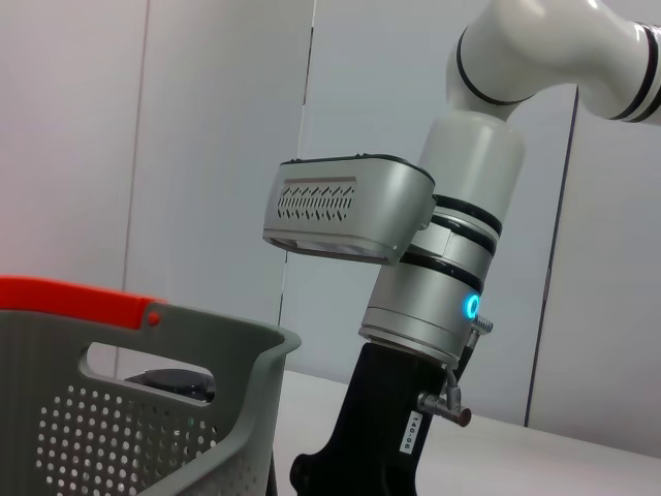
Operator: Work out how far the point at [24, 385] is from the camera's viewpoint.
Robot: About 0.457 m
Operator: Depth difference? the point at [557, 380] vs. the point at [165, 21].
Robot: About 0.198 m
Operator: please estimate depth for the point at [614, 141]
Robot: About 0.813 m
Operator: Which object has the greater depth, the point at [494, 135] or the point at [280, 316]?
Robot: The point at [280, 316]
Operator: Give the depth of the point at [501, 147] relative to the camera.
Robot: About 0.392 m
